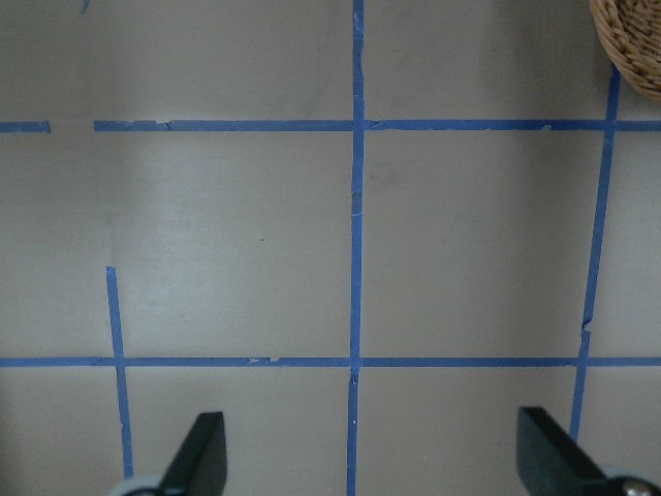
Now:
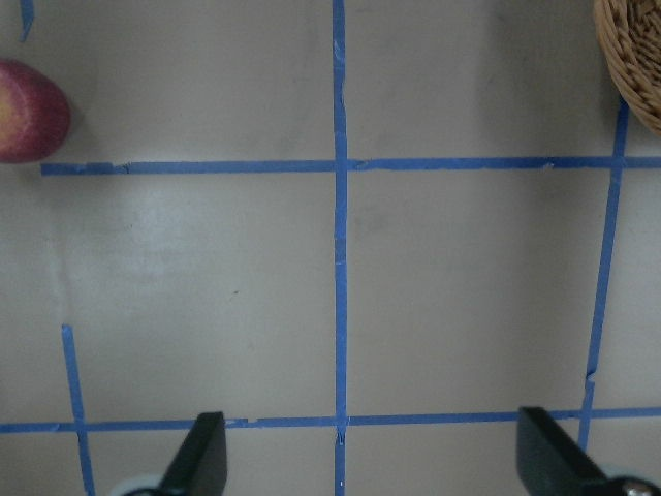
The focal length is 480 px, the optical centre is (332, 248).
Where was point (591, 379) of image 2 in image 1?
[587, 328]
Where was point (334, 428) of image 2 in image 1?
[348, 368]
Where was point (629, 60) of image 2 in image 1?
[615, 25]
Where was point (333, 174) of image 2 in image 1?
[351, 132]
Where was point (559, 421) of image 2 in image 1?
[556, 368]
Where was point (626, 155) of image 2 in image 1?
[618, 118]
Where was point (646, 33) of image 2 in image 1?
[634, 6]
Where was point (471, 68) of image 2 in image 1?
[476, 38]
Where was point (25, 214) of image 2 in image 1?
[78, 165]
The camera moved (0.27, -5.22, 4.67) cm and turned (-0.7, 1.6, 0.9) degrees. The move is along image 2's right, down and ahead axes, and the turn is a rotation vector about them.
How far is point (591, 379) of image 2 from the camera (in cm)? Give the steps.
Same point in image 1: (587, 328)
Lens distortion: small
Corrected for the turn = (587, 328) rotated by (0.7, -1.6, -0.9) degrees = (571, 317)
Disparity in y = 317 - 379 = -62 px
Pixels from centre = 317 - 248 = 69 px
Depth = (focal length * move down - pixels from centre * move ahead) / disparity = (480 * (-5.22) - 69 * 4.67) / (-62) = (-2505.6 - 322.23) / (-62) = -2827.83 / (-62) = 45.6 cm
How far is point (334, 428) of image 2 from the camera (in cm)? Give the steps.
Same point in image 1: (348, 368)
Lens distortion: small
Corrected for the turn = (348, 368) rotated by (0.7, -1.6, -0.9) degrees = (336, 362)
Disparity in y = 362 - 428 = -66 px
Pixels from centre = 362 - 248 = 114 px
Depth = (focal length * move down - pixels from centre * move ahead) / disparity = (480 * (-5.22) - 114 * 4.67) / (-66) = (-2505.6 - 532.38) / (-66) = -3037.98 / (-66) = 46.0 cm
